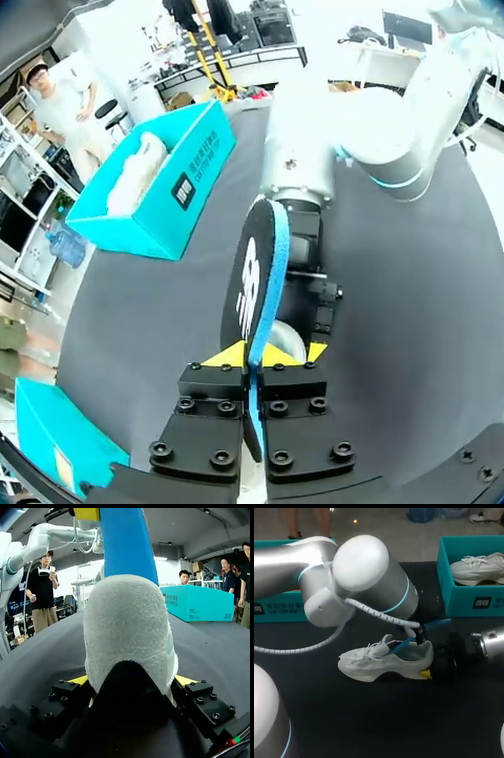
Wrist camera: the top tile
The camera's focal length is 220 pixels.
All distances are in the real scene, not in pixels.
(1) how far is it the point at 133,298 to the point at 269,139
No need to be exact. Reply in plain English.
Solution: Best guess: 372 mm.
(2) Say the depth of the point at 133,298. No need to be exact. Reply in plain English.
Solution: Roughly 389 mm.
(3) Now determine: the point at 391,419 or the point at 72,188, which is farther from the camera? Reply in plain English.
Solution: The point at 72,188 is the more distant one.
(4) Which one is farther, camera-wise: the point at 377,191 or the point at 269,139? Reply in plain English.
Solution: The point at 377,191.
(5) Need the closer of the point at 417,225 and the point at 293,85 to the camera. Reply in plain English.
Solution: The point at 293,85, it seems.
